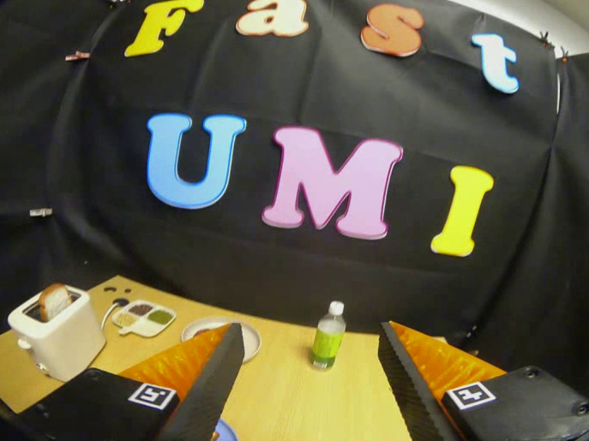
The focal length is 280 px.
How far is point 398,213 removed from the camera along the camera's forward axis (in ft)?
2.449

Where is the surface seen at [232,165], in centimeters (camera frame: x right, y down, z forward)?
(-17.7, -17.7, 77.1)

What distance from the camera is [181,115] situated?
0.762 m

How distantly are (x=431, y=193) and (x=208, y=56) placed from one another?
84.4 centimetres

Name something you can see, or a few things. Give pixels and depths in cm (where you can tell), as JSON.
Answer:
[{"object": "white toaster", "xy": [57, 332]}, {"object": "divided white condiment dish", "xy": [147, 318], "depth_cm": 65.6}, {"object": "wooden table", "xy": [294, 411], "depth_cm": 43.4}, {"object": "white plate", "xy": [250, 336], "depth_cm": 66.6}, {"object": "green label", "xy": [326, 342], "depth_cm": 54.5}]

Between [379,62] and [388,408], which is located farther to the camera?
[379,62]

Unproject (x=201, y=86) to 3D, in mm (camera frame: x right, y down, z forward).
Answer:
(-298, -472, 744)

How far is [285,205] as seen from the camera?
2.526ft

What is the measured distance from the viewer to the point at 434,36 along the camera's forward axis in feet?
2.081

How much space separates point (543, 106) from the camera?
2.020 ft

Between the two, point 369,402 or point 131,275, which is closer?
point 369,402

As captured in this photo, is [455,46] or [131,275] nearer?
[455,46]

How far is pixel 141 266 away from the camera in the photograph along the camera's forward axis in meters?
0.885

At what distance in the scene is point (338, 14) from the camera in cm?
65.5

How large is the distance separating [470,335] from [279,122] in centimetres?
108.6

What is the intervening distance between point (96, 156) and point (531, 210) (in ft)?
5.111

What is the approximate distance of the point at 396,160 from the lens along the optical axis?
718 millimetres

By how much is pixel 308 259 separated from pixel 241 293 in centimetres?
25.1
